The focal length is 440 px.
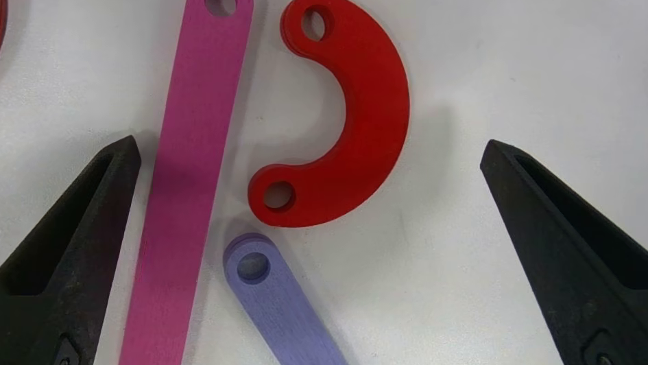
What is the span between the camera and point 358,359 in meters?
0.16

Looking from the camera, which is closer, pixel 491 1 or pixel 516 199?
pixel 516 199

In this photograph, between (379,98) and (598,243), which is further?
(379,98)

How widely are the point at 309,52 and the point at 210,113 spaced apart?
33 mm

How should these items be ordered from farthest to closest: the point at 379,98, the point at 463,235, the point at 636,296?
the point at 463,235 > the point at 379,98 > the point at 636,296

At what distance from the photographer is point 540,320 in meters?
0.18

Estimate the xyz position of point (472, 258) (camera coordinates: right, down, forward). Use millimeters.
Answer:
(53, 28, 166)

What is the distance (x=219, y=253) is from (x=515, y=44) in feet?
0.40

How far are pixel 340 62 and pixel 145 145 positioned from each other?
0.06 m

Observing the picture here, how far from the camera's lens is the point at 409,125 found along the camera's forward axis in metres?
0.15

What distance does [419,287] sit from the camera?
16.1 centimetres

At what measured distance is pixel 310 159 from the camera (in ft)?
0.46

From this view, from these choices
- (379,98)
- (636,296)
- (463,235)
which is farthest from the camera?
(463,235)

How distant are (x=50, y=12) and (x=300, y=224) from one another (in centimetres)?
9.1

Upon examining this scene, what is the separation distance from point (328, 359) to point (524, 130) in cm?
10.5

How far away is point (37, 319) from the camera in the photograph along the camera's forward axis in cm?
6.5

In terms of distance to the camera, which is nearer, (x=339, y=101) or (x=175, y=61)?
(x=175, y=61)

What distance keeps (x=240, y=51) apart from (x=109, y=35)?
36 mm

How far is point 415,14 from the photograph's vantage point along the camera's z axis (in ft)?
0.47

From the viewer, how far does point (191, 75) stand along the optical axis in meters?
0.12

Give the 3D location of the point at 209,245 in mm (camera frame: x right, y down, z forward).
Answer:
(-35, 19, 134)

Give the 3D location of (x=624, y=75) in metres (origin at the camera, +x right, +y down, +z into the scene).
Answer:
(0.110, -0.040, 0.174)

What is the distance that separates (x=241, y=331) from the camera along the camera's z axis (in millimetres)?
142
